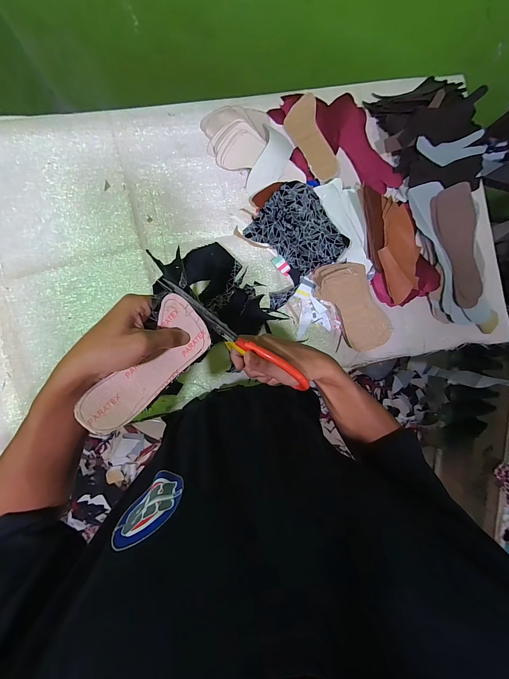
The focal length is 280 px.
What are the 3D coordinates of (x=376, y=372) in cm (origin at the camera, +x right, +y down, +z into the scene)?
(55.0, 14.8, 127.2)

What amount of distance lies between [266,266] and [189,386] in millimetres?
293

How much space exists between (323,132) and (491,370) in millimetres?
1121

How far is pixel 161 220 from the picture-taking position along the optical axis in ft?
1.845

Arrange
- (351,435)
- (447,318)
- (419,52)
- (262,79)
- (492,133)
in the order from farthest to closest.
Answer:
(492,133) > (262,79) > (419,52) > (447,318) > (351,435)

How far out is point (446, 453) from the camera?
1188 mm

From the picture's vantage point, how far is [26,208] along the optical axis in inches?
20.75

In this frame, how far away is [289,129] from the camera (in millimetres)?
579

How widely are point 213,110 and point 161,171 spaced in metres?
0.160

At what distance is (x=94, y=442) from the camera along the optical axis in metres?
1.188

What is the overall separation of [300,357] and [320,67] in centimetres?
89.4

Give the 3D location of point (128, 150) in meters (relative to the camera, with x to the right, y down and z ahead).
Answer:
(-0.243, -0.364, 0.544)

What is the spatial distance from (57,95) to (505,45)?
138.0 centimetres

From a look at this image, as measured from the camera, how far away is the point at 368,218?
22.58 inches

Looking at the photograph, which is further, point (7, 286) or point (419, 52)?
point (419, 52)

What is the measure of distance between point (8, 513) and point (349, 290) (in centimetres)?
58.5

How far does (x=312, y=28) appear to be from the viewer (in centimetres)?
72.7

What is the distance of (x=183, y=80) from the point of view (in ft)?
3.031

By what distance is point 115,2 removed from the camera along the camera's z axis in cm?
76.0

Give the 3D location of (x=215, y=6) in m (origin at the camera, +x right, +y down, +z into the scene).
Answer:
(-0.101, -0.859, 0.730)

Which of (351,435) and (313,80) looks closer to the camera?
(351,435)

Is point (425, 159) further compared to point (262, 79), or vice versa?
point (262, 79)

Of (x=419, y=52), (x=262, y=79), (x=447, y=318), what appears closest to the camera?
(x=447, y=318)
